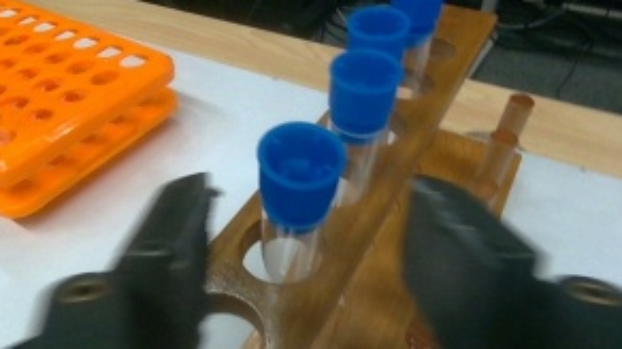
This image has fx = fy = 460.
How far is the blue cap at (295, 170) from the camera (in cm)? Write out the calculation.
Actual span: about 2.0 cm
Edge pixels: (278, 223), (311, 125)
Span in the image = sqrt((311 - 278)^2 + (223 - 125)^2) = 103 px
Distance from the camera = focal length * actual span / span in the image = 460 * 2.0 / 103 = 8.9 cm
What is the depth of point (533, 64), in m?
1.491
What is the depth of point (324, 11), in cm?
174.2
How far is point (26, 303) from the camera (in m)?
0.212
